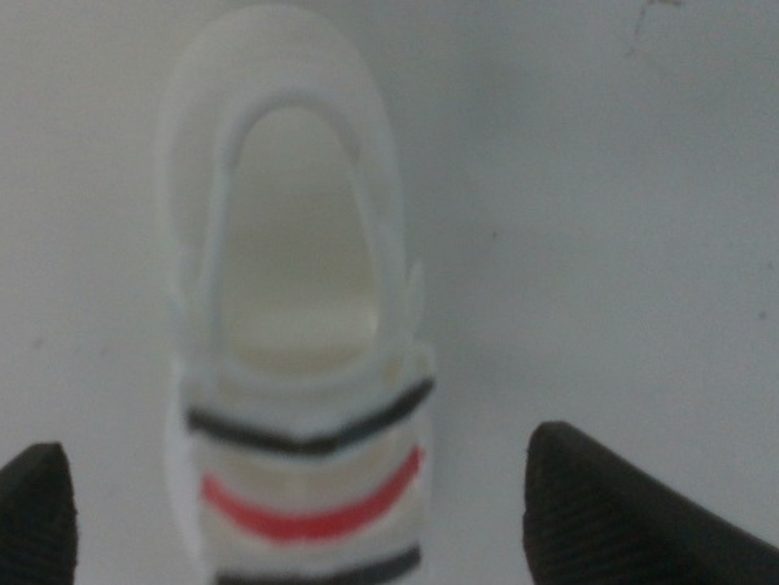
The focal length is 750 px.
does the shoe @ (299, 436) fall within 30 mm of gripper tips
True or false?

False.

